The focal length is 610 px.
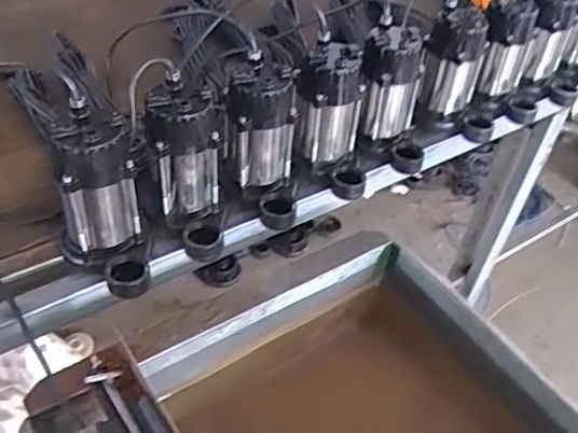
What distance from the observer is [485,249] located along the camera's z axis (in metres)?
1.600

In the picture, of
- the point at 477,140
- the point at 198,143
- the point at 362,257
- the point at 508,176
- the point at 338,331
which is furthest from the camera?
the point at 508,176

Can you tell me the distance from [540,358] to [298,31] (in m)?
1.160

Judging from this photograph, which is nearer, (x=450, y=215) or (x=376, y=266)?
(x=376, y=266)

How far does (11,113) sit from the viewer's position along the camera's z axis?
105.8 cm

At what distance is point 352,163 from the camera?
969 mm

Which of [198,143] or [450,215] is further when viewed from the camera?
[450,215]

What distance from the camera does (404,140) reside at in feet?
3.386

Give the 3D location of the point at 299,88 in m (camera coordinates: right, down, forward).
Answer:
(0.015, -0.186, 0.888)

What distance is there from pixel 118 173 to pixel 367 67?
1.390 ft

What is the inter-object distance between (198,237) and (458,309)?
38.3 centimetres

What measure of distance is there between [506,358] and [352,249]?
10.07 inches

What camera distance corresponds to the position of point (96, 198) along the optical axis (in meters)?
0.736

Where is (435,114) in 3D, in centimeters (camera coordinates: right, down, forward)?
(26.4, -18.4, 110.0)

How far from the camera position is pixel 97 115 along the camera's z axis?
72.7 cm

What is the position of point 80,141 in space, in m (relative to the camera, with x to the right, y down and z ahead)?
(-0.239, -0.086, 0.698)

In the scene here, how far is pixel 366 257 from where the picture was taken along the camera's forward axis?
2.950 feet

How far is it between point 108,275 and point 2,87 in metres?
0.503

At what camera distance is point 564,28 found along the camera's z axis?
44.69 inches

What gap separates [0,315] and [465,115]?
80.9 centimetres

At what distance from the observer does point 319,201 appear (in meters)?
0.977

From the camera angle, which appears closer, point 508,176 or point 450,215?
point 508,176

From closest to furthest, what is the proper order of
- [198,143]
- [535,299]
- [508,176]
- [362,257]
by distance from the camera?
1. [198,143]
2. [362,257]
3. [508,176]
4. [535,299]
